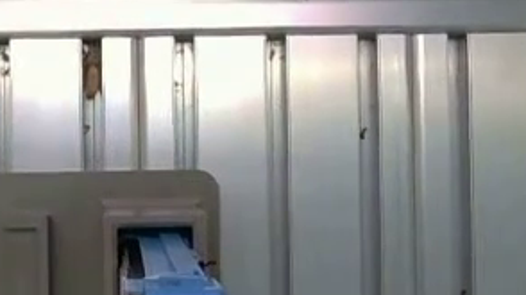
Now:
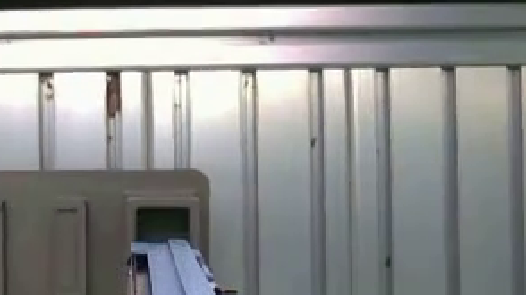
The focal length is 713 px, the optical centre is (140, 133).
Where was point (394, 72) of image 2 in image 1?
[473, 39]
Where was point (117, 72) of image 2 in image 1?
[97, 38]
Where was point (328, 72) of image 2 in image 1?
[384, 39]
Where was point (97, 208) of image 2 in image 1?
[64, 226]
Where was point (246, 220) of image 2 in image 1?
[272, 242]
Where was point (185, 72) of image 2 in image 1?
[189, 38]
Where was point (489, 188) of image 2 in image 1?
out of view
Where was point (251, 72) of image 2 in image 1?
[279, 38]
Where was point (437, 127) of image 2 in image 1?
out of view
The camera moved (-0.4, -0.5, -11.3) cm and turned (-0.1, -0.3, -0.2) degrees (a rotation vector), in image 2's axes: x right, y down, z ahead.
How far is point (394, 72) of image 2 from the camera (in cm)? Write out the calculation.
In image 1: (473, 39)
Lens distortion: small
Without the rotation = (473, 39) rotated by (0.1, 0.3, 0.2) degrees = (478, 39)
Disparity in x = 478 − 394 = 84 px
Pixels from centre = 478 − 140 = 338 px
Depth = (focal length × move right − pixels from centre × move ahead) ÷ disparity = (713 × (-0.4) − 338 × (-11.3)) ÷ 84 = (-285.2 − (-3819.4)) ÷ 84 = 3534.2 ÷ 84 = 42.1 cm
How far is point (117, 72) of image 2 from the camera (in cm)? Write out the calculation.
In image 1: (97, 38)
Lens distortion: small
Without the rotation = (97, 38) rotated by (0.1, 0.3, 0.2) degrees = (101, 37)
Disparity in y = 37 − 72 = -35 px
Pixels from centre = 37 − 133 = -96 px
Depth = (focal length × move down − pixels from centre × move ahead) ÷ disparity = (713 × (-0.5) − (-96) × (-11.3)) ÷ (-35) = (-356.5 − 1084.8) ÷ (-35) = -1441.3 ÷ (-35) = 41.2 cm
